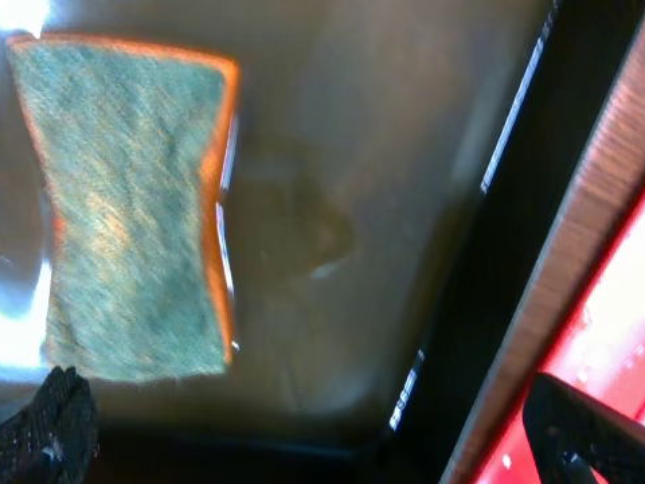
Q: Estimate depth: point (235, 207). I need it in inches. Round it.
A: approx. 6 inches
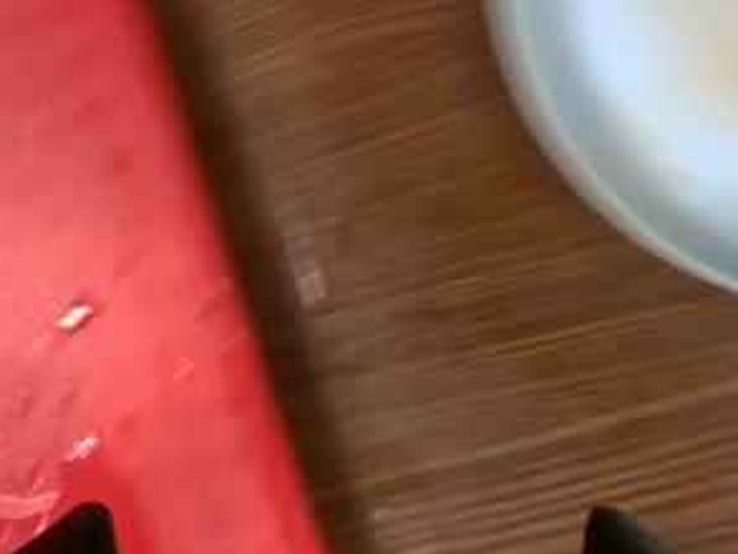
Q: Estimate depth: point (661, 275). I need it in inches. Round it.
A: approx. 9 inches
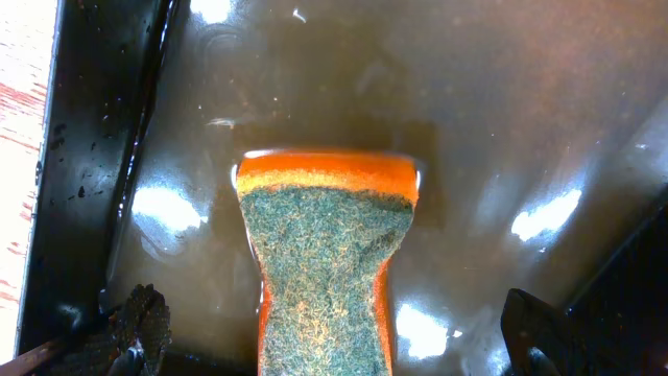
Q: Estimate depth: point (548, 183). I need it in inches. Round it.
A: approx. 5 inches
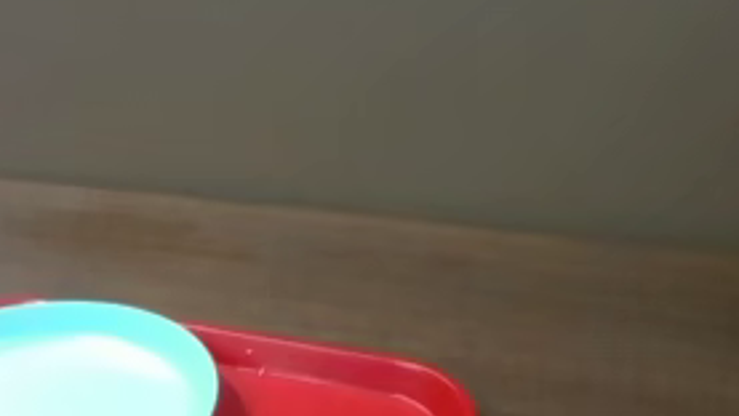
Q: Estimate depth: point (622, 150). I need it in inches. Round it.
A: approx. 23 inches
